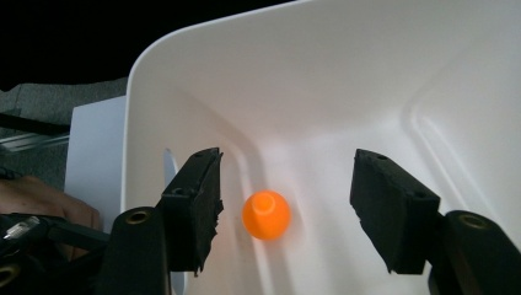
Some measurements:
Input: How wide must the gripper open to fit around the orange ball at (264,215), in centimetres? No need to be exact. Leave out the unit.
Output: 4
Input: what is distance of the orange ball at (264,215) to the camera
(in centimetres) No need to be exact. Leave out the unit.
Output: 22
